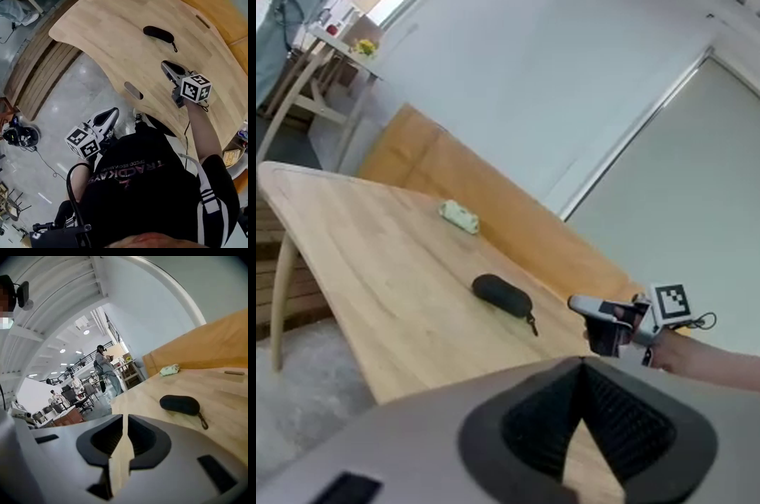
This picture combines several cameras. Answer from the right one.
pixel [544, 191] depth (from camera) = 92.2 cm
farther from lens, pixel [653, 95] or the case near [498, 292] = Pixel [653, 95]
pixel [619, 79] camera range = 78.0 cm
